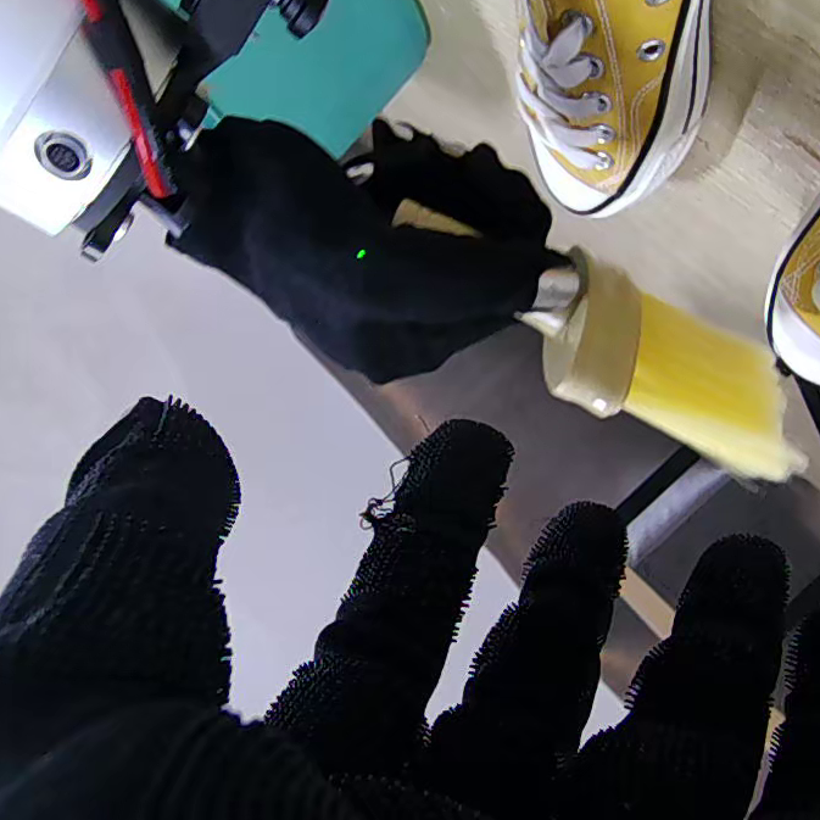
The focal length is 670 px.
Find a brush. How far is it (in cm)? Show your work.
Pixel: (669, 369)
Endpoints: (534, 305), (784, 434)
Size in pixels = sqrt((784 - 534)**2 + (434 - 305)**2) = 281 px
Real size ~ 9.1 cm
Depth = focal length * real size / size in pixels = 670 * 9.1 / 281 = 21.7 cm
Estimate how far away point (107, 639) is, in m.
0.061
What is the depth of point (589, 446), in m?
0.566
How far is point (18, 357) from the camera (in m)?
0.699
